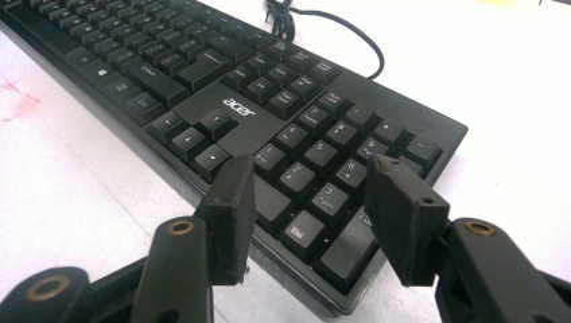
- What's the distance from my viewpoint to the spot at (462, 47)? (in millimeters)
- I'd estimate 257mm.
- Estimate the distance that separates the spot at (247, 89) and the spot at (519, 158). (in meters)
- They're about 0.170m apart.
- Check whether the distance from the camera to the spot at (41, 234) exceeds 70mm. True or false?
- True.
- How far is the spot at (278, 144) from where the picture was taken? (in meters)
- It's about 0.158m away.
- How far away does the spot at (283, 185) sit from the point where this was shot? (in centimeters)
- The camera is 14.0cm from the spot at (283, 185).
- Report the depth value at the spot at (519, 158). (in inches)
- That's 6.9in.
